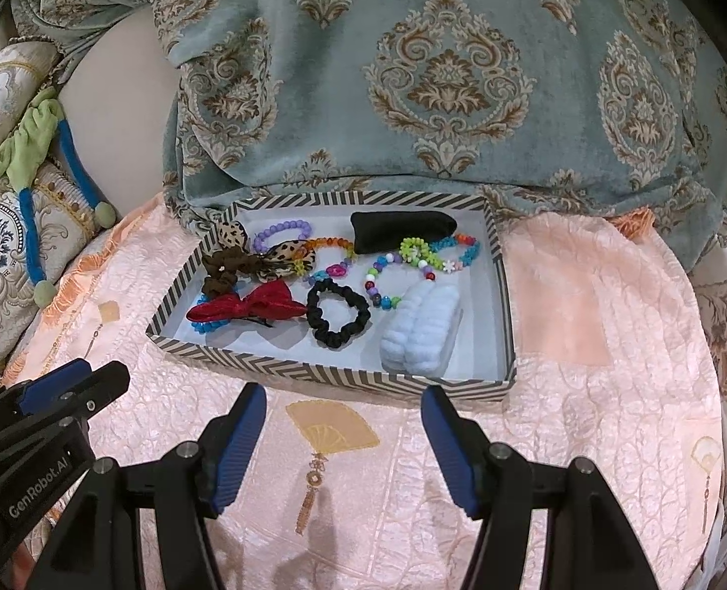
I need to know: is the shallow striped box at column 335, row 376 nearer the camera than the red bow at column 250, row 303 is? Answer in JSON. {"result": true}
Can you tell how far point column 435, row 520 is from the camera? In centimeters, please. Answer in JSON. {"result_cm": 15}
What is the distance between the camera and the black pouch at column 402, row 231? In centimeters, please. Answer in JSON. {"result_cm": 30}
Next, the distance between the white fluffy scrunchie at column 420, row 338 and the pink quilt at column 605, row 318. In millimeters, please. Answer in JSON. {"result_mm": 206}
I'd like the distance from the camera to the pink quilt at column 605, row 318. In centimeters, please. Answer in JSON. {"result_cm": 24}
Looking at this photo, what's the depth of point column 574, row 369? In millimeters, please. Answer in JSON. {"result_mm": 211}
